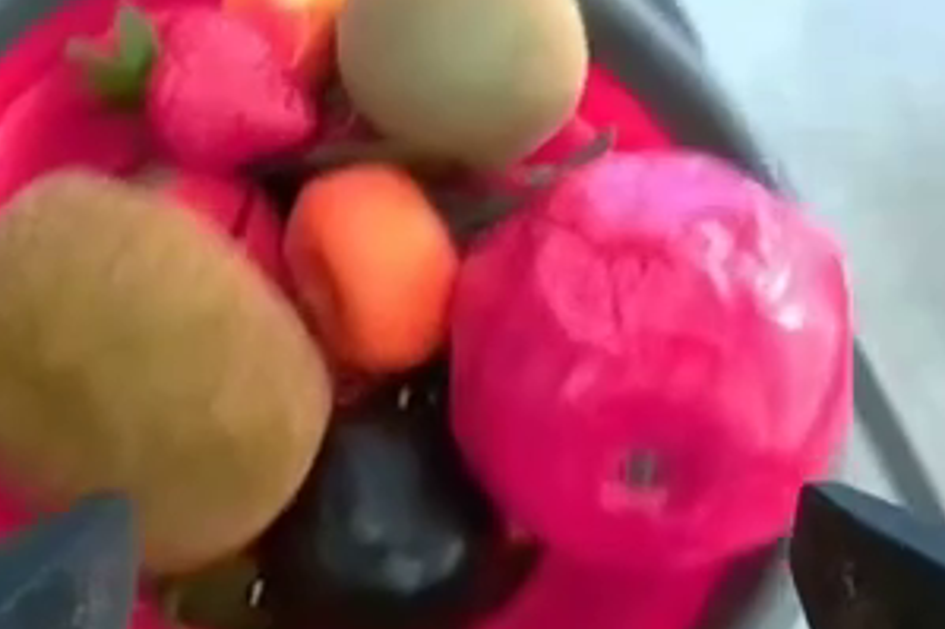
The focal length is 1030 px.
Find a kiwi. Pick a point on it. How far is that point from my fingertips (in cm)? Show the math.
Where the fingertips would meet: at (492, 543), depth ≈ 10.9 cm
Kiwi: at (121, 371), depth ≈ 16.3 cm
Forward = object depth - fingertip depth = 16.3 - 10.9 = 5.4 cm
Right of the fingertips ≈ -5.3 cm
Down from the fingertips ≈ -1.8 cm
Distance = sqrt(forward^2 + right^2 + down^2) = sqrt(5.4^2 + (-5.3)^2 + (-1.8)^2) = 7.8 cm
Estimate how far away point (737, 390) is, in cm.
16.7
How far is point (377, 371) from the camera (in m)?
0.215
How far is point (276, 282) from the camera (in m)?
0.221
